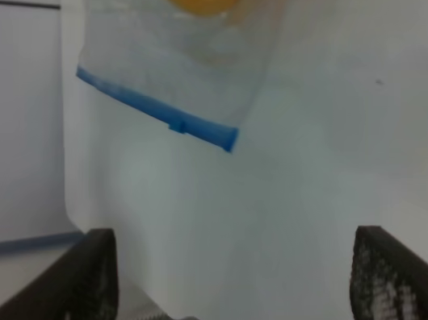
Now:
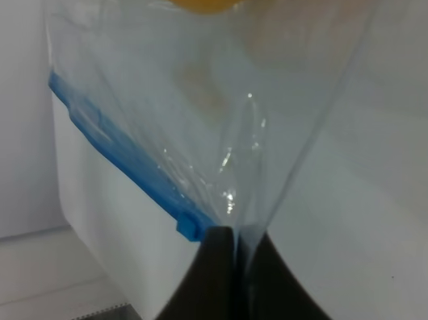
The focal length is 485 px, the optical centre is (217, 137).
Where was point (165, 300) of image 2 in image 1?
[160, 263]
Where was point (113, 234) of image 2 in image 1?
[115, 220]
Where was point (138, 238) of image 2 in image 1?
[137, 216]
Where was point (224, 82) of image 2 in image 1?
[211, 71]
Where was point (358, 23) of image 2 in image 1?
[300, 16]
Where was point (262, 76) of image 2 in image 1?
[238, 62]
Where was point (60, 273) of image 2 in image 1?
hidden
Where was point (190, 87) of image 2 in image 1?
[185, 79]
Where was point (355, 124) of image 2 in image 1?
[299, 85]
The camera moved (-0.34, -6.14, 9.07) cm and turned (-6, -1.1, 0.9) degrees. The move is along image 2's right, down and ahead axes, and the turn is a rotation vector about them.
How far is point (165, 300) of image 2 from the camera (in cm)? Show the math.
Same point in image 1: (160, 263)
Lens distortion: small
Corrected for the turn = (160, 263) rotated by (6, 1.1, -0.9) degrees = (172, 211)
Parallax in y = 211 - 300 = -89 px
Pixels from centre = 211 - 137 = 74 px
Depth = (focal length * move down - pixels from centre * move ahead) / parallax = (485 * (-6.14) - 74 * 9.07) / (-89) = (-2977.9 - 671.18) / (-89) = -3649.08 / (-89) = 41.0 cm
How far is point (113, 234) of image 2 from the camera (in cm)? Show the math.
Same point in image 1: (115, 220)
Lens distortion: small
Corrected for the turn = (115, 220) rotated by (6, 1.1, -0.9) degrees = (127, 170)
Parallax in y = 170 - 234 = -64 px
Pixels from centre = 170 - 137 = 33 px
Depth = (focal length * move down - pixels from centre * move ahead) / parallax = (485 * (-6.14) - 33 * 9.07) / (-64) = (-2977.9 - 299.31) / (-64) = -3277.21 / (-64) = 51.2 cm
